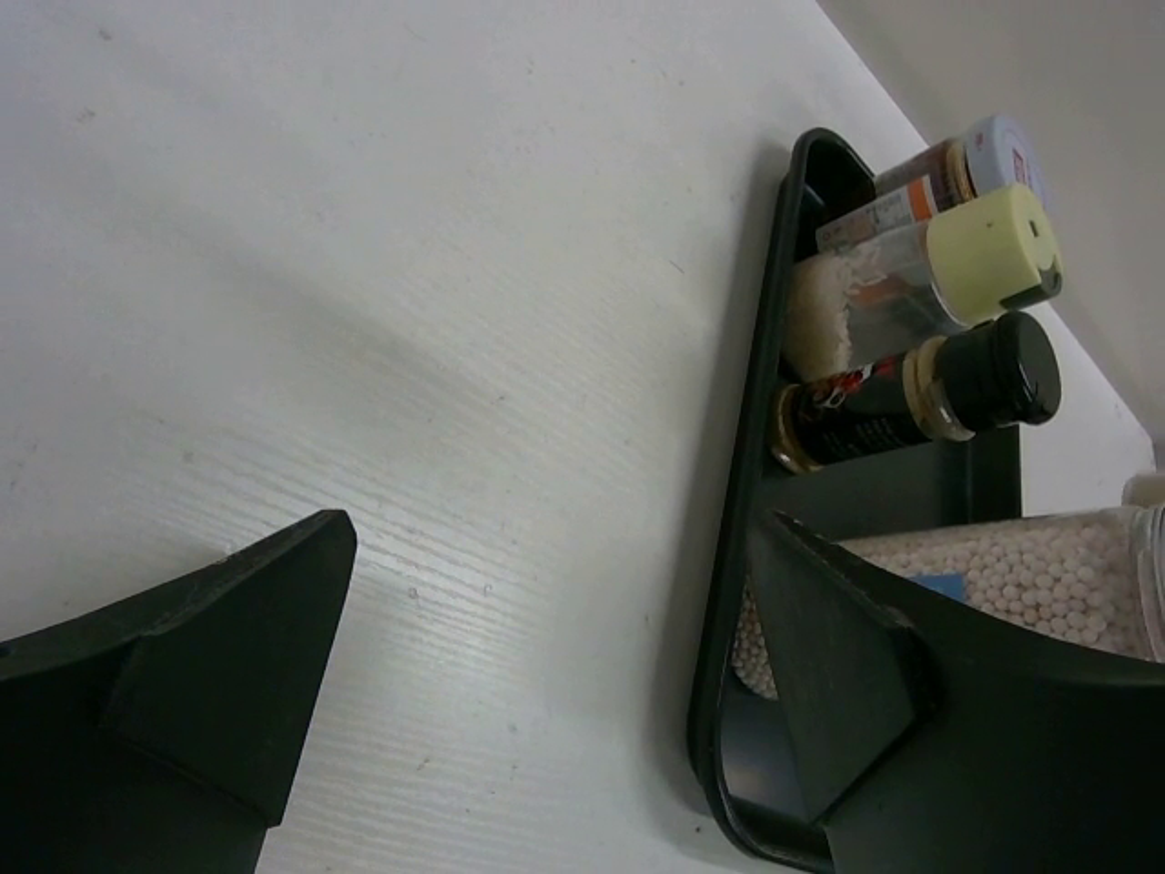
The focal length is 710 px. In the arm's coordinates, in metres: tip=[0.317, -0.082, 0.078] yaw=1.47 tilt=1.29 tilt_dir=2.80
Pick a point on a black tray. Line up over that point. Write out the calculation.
Black tray: at (940, 483)
Where the gripper would land: (401, 564)
Gap right in the image ≈ 0.333 m
Gap up in the image ≈ 0.079 m
Image right, in the arm's axes = (cos(yaw), sin(yaw)) = (cos(1.47), sin(1.47)) = (0.101, 0.995)
Image up, in the arm's axes = (-sin(yaw), cos(yaw)) = (-0.995, 0.101)
Move = gap right · image right + gap up · image up = 0.333 · (0.101, 0.995) + 0.079 · (-0.995, 0.101) = (-0.045, 0.339) m
Target = tip + move = (0.317, -0.082) + (-0.045, 0.339) = (0.272, 0.257) m
Distance to move = √((-0.045)² + 0.339²) = 0.342 m
Lined up before moving (within 0.02 m)? 0.342 ≥ 0.02, so no
